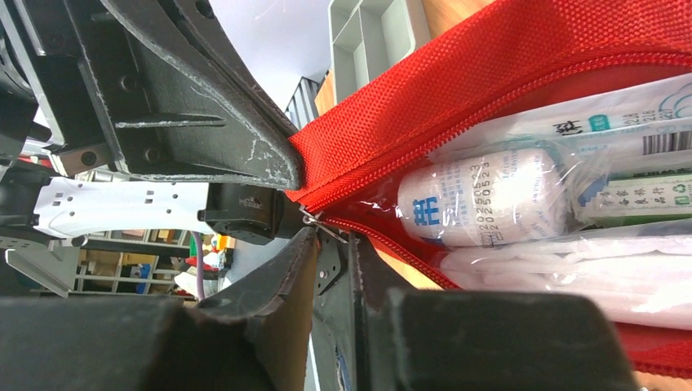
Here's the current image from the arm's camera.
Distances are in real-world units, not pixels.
Between the point at (387,76) and the point at (279,359), the distance is 0.081 m.
Between the point at (666,236) and the point at (613,41), the distance is 0.052 m.
In the real scene, the point at (673,55) and the point at (157,240) are separated by 4.894 m, point to point.
The camera sees the point at (387,76) at a depth of 0.104 m.
The photo places the point at (279,359) at a depth of 0.065 m.
From the viewpoint of this photo, the point at (530,327) is 0.032 m away.
Of the point at (666,236) and the point at (157,240), the one with the larger depth is the point at (157,240).
